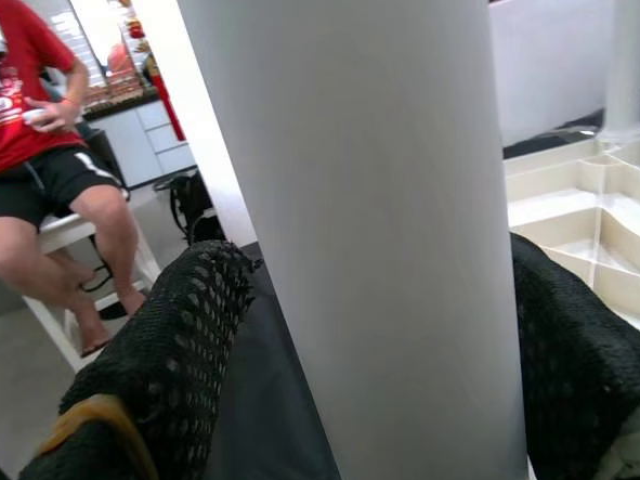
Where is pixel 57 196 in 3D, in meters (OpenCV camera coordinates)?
(-0.665, -0.110, 1.108)

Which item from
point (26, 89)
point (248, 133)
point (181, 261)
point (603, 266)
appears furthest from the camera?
point (26, 89)

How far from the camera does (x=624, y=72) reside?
0.445 meters

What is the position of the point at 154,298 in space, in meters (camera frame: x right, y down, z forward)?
(-0.027, 0.009, 0.071)

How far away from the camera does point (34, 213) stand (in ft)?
3.501

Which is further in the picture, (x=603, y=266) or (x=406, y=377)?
(x=603, y=266)

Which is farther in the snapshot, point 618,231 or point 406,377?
point 618,231

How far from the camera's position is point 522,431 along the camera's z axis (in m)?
0.068

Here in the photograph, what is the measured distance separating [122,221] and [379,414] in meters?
1.210

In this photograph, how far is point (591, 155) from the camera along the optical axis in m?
0.482

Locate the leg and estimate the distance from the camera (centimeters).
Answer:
(349, 199), 5.0 centimeters

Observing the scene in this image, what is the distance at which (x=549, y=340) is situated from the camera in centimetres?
6.4

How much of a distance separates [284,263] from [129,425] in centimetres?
2.8

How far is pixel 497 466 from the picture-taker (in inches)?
2.53

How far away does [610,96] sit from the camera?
46.0cm

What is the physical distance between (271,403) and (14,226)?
0.964 meters

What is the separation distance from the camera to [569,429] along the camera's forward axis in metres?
0.061

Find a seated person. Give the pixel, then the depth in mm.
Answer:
[24, 145], 1103 mm

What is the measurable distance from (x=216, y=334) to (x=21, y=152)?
1286 mm
